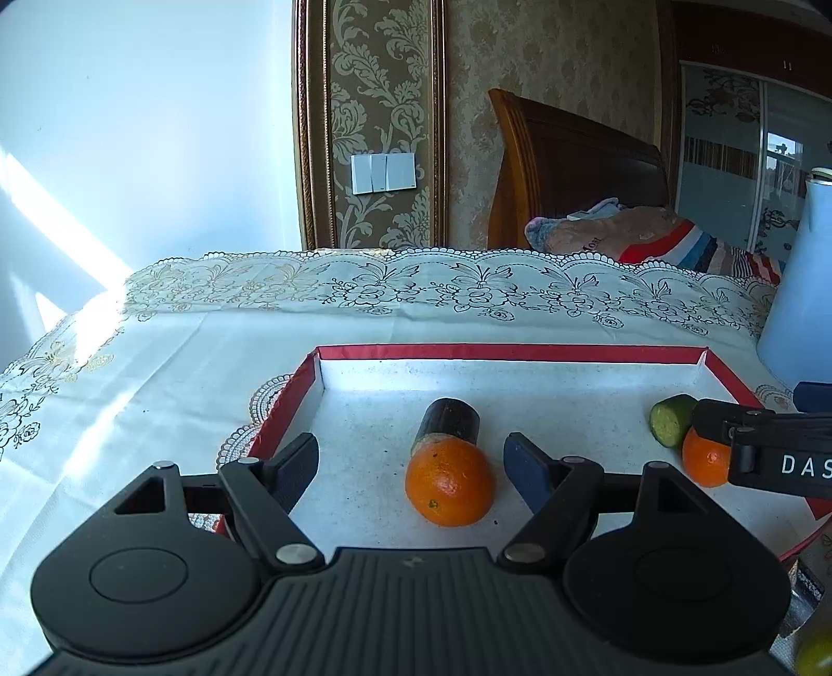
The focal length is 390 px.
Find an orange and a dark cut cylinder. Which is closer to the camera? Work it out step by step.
Orange: pixel (449, 482), depth ≈ 16.1 cm
Dark cut cylinder: pixel (451, 421), depth ≈ 19.9 cm
Depths: 16.1 < 19.9
Closer to the camera: orange
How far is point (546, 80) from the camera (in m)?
1.127
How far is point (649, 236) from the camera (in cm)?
116.7
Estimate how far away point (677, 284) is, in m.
0.474
